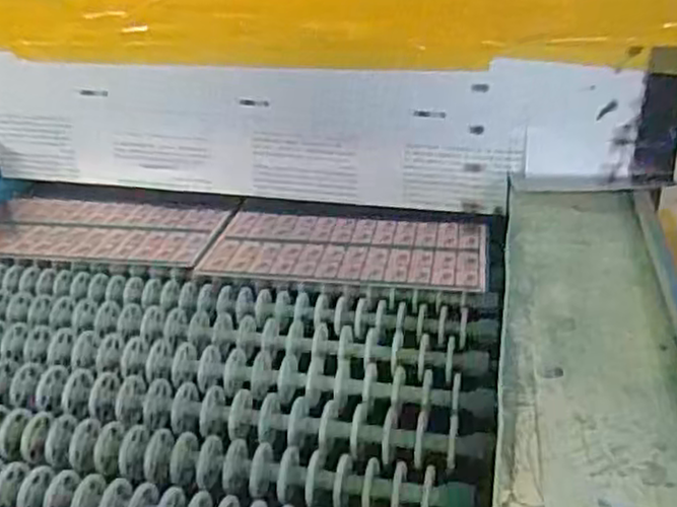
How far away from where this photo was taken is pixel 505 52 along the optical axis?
0.810 meters

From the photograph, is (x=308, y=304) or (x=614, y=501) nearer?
(x=614, y=501)

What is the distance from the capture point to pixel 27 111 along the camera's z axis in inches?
38.06

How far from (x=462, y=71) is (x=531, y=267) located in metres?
0.280

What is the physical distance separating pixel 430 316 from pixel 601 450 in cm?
28.8

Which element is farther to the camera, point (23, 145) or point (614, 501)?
point (23, 145)

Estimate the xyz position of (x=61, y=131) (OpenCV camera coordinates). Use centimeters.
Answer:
(-36.5, -16.1, 96.6)

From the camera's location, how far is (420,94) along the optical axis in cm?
84.1

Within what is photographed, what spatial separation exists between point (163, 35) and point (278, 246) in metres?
0.297

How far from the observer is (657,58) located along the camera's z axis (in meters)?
0.782

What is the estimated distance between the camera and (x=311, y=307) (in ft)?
2.395

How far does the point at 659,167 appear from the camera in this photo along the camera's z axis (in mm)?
811

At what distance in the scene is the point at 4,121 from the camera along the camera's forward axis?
0.978 metres

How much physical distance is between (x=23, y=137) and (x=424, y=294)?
1.956 feet

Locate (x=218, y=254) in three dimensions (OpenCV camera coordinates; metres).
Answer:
(-0.134, 0.001, 0.816)

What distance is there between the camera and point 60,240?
855 millimetres

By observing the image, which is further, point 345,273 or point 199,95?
point 199,95

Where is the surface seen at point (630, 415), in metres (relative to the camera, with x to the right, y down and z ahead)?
(0.188, 0.104, 0.466)

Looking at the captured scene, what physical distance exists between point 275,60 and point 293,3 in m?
0.073

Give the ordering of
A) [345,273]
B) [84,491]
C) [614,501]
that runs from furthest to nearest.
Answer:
[345,273]
[84,491]
[614,501]

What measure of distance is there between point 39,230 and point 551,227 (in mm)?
599

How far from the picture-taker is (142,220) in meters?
0.909

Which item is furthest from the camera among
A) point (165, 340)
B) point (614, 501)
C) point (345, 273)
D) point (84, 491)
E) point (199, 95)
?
point (199, 95)
